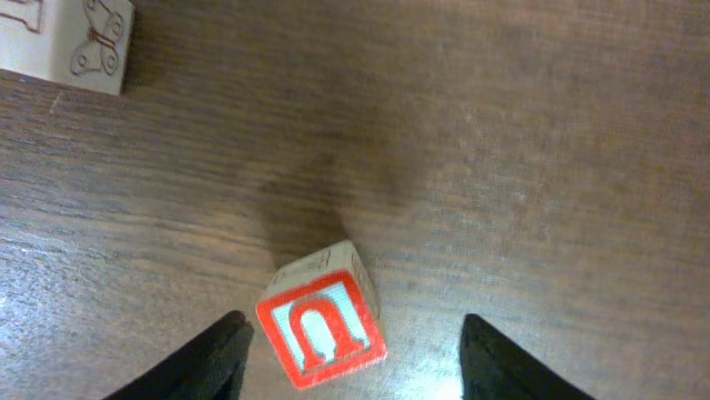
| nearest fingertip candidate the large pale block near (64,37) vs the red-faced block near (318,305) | the red-faced block |
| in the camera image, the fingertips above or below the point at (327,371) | above |
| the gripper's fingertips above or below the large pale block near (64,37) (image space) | below |
